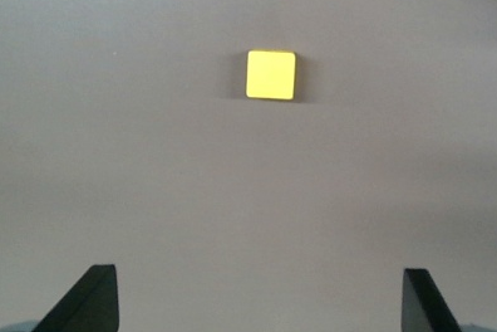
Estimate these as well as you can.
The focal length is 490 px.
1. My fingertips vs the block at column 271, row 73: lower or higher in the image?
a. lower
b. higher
a.
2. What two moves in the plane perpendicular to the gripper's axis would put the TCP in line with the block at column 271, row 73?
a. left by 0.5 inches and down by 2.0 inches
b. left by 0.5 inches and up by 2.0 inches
b.
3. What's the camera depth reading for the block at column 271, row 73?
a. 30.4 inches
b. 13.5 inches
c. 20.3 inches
c.
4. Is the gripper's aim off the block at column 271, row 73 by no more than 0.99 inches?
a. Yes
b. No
b.
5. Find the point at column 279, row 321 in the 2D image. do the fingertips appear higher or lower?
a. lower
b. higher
b.
